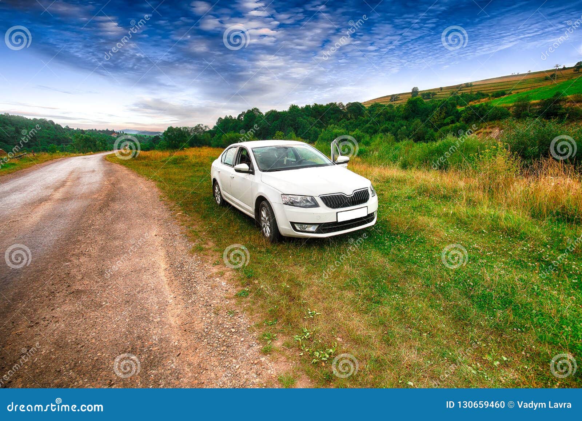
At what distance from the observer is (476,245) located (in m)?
4.58

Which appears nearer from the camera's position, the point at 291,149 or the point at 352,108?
the point at 291,149

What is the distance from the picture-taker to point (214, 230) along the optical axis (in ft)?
19.4

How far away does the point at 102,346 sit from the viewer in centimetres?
269

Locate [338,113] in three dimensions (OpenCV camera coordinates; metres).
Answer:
(7.89, -16.09, 44.91)

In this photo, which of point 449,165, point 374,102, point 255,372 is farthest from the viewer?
point 374,102

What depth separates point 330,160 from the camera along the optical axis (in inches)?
232

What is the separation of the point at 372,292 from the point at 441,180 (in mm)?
6368

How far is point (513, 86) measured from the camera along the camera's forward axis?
46000mm

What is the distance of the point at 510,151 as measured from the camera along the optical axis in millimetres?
10711

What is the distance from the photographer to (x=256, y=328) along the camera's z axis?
2.93 meters

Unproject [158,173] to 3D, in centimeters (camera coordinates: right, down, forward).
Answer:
(-716, -200, 1454)

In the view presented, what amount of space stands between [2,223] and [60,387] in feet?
21.4

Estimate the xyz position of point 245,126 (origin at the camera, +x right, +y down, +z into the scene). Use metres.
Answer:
(-4.47, -8.34, 26.69)

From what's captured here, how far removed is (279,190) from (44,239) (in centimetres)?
488

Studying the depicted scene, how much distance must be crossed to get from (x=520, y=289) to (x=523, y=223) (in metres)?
2.32

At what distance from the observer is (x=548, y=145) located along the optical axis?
10.0 metres

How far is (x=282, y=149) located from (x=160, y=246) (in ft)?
10.4

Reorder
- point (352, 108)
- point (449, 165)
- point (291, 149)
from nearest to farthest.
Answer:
1. point (291, 149)
2. point (449, 165)
3. point (352, 108)

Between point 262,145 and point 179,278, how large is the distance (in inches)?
129

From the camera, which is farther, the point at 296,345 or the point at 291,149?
the point at 291,149

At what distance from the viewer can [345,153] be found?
19.6 m

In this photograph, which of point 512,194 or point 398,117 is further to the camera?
point 398,117
